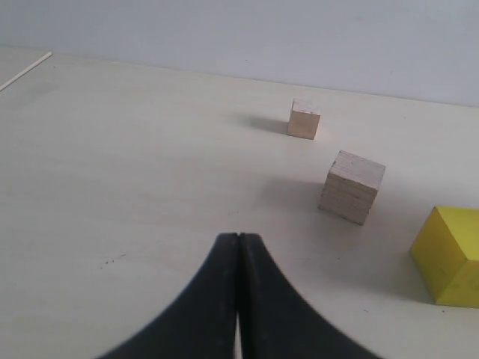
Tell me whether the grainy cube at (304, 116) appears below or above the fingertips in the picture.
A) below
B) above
B)
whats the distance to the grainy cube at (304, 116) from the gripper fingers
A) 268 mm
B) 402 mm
B)
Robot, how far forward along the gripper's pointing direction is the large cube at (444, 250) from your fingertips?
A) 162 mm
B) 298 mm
A)
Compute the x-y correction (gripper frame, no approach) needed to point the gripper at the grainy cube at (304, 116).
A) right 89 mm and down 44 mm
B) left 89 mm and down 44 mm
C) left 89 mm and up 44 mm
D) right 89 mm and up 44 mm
A)
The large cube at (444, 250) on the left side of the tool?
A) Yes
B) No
B)
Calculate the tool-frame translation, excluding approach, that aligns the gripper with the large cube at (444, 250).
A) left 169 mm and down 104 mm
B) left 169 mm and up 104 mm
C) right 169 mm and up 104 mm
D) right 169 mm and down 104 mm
D)
